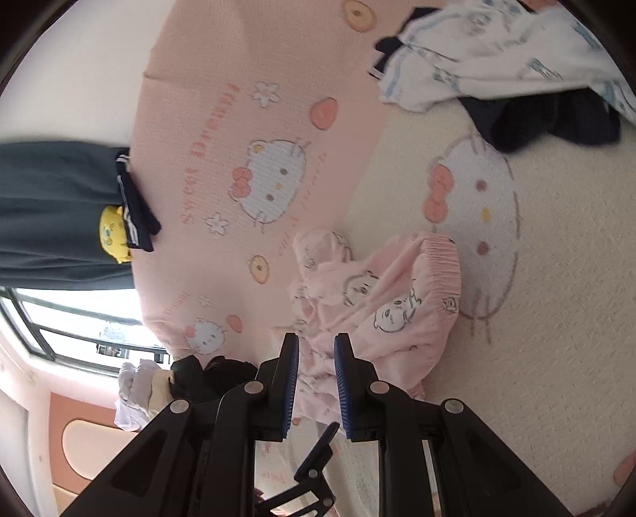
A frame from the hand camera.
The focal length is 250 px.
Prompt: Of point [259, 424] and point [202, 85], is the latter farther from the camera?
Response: Yes.

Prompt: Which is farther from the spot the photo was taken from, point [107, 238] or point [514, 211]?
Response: point [107, 238]

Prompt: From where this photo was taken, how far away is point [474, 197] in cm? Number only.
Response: 16.6

